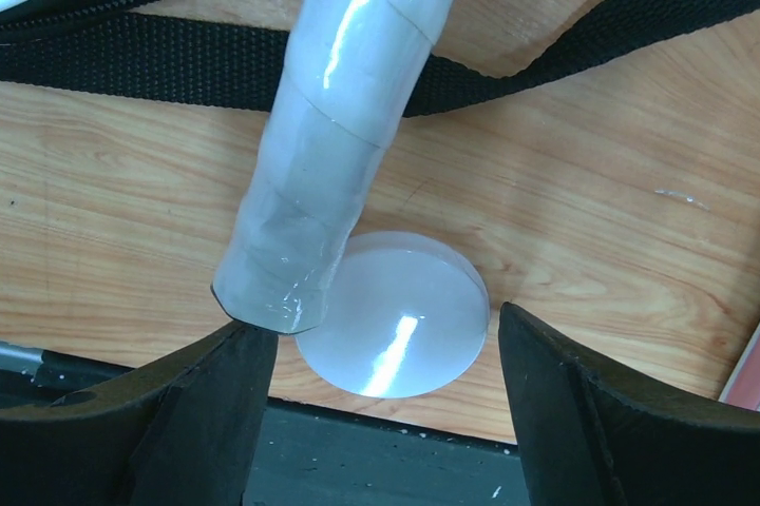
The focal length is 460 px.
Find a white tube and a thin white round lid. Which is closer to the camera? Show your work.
White tube: pixel (362, 41), depth: about 8.2 cm
Thin white round lid: pixel (394, 345), depth: about 14.8 cm
Compare the depths: 8.2 < 14.8
Closer to the camera: white tube
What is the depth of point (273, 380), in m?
0.17
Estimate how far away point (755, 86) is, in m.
0.12
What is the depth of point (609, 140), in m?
0.12
